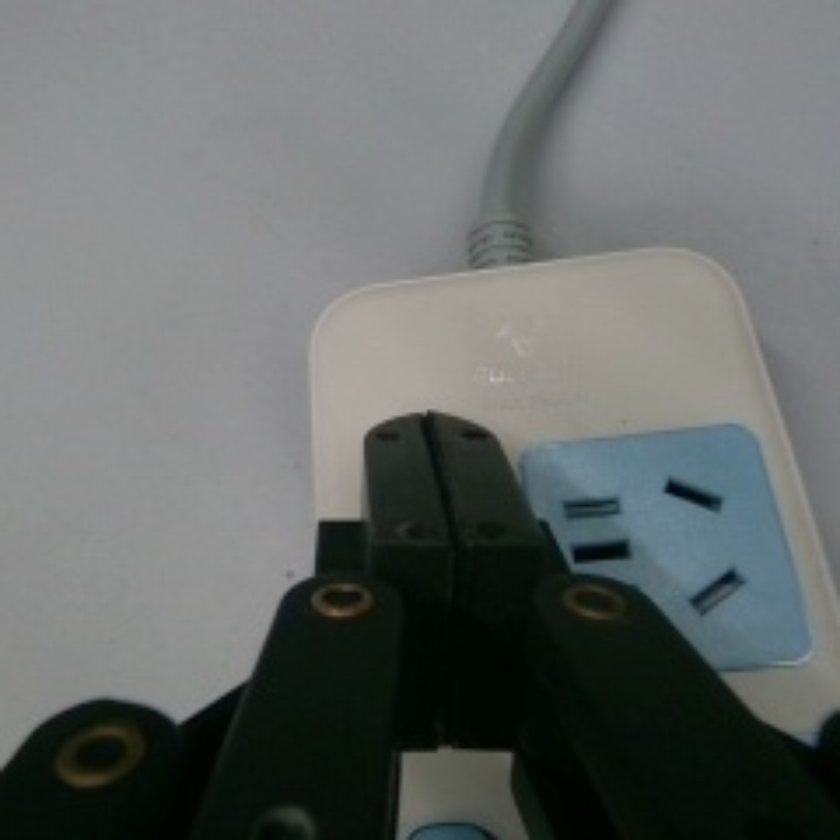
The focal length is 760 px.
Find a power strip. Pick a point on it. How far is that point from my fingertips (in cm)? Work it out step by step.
Where the fingertips would meet: at (405, 464), depth ≈ 11.2 cm
Power strip: at (589, 355), depth ≈ 11.9 cm
Forward = object depth - fingertip depth = 11.9 - 11.2 = 0.7 cm
Right of the fingertips ≈ 2.9 cm
Down from the fingertips ≈ -1.7 cm
Total distance = sqrt(forward^2 + right^2 + down^2) = sqrt(0.7^2 + 2.9^2 + (-1.7)^2) = 3.4 cm
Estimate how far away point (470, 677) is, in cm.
7.5
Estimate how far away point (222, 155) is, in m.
0.19
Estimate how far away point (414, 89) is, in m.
0.18
